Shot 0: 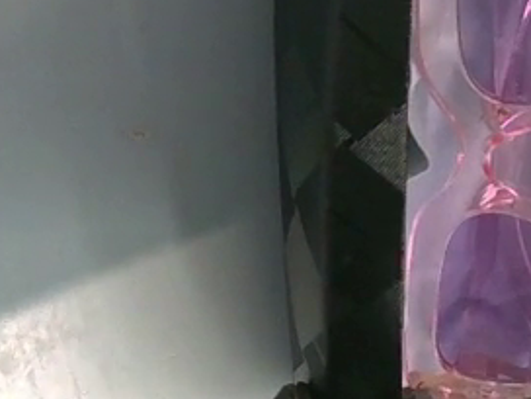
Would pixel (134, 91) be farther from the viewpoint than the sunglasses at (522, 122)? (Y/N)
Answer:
N
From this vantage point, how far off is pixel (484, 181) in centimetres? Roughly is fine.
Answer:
17 centimetres
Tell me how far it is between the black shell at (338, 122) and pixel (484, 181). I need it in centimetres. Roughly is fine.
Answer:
7 centimetres
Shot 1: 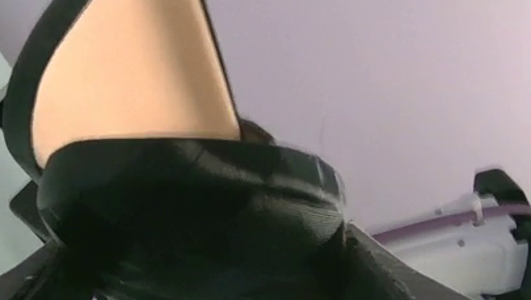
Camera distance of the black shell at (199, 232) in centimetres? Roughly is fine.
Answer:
11 centimetres
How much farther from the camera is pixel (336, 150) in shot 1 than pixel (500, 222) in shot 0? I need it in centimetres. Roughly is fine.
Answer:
62 centimetres
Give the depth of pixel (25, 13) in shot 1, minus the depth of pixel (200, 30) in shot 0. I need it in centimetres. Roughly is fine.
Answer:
61 centimetres
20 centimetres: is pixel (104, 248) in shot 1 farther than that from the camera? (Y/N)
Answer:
N
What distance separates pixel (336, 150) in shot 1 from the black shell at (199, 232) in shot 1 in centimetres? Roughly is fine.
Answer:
70 centimetres
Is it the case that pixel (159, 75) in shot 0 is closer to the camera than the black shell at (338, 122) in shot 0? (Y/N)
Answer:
N
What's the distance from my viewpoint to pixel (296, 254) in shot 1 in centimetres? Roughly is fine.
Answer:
12 centimetres
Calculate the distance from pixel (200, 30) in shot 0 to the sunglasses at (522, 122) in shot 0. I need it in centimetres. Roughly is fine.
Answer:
7 centimetres
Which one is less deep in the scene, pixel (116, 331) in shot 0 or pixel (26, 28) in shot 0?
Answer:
pixel (26, 28) in shot 0
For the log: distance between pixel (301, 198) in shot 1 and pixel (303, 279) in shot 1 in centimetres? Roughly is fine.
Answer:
2 centimetres
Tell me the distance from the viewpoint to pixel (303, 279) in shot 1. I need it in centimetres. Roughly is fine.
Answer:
12 centimetres
